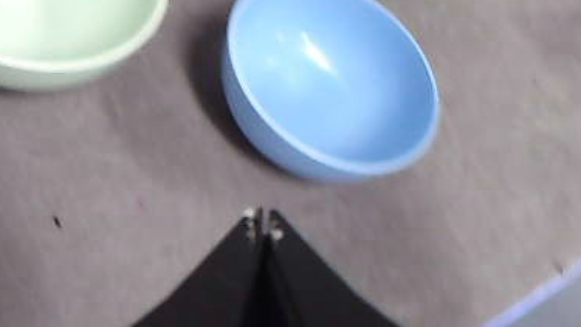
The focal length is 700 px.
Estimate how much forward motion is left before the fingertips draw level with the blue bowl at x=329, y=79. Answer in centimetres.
32.0 cm
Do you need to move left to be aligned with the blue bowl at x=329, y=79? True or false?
false
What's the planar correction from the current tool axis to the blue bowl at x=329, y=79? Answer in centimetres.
right 4.4 cm; down 8.2 cm
